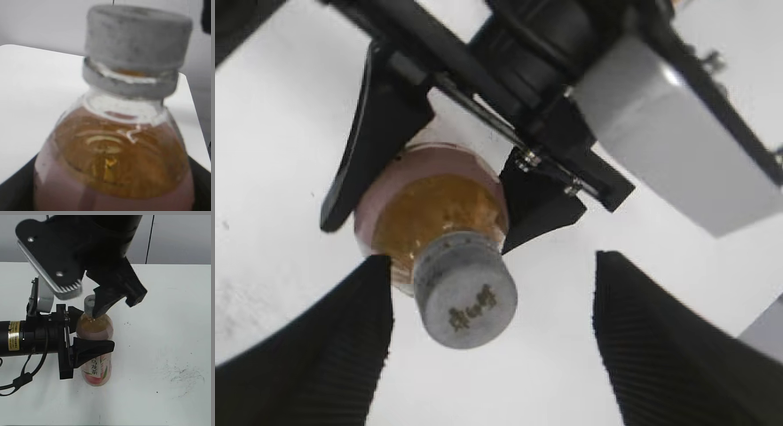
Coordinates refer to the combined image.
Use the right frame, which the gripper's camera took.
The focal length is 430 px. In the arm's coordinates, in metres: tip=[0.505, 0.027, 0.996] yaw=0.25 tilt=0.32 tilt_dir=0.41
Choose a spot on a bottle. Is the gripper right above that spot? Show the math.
Bottle: at (437, 209)
Where the gripper would land: (482, 265)
Gap right in the image ≈ -0.007 m
Gap up in the image ≈ 0.006 m
Image right, in the arm's axes = (cos(yaw), sin(yaw)) = (cos(0.25), sin(0.25)) = (0.969, 0.247)
Image up, in the arm's axes = (-sin(yaw), cos(yaw)) = (-0.247, 0.969)
Move = gap right · image right + gap up · image up = -0.007 · (0.969, 0.247) + 0.006 · (-0.247, 0.969) = (-0.008, 0.004) m
Goal = tip + move = (0.505, 0.027) + (-0.008, 0.004) = (0.497, 0.031) m
Length of the move = √((-0.008)² + 0.004²) = 0.009 m
Lined up (within 0.02 m)? 0.009 < 0.02, so yes
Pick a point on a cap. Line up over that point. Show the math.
Cap: at (466, 289)
Where the gripper would land: (482, 265)
Gap right in the image ≈ -0.006 m
Gap up in the image ≈ -0.005 m
Image right, in the arm's axes = (cos(yaw), sin(yaw)) = (cos(0.25), sin(0.25)) = (0.969, 0.247)
Image up, in the arm's axes = (-sin(yaw), cos(yaw)) = (-0.247, 0.969)
Move = gap right · image right + gap up · image up = -0.006 · (0.969, 0.247) + (-0.005) · (-0.247, 0.969) = (-0.005, -0.006) m
Goal = tip + move = (0.505, 0.027) + (-0.005, -0.006) = (0.500, 0.021) m
Length of the move = √((-0.005)² + (-0.006)²) = 0.008 m
Lined up already (within 0.02 m)? 0.008 < 0.02, so yes
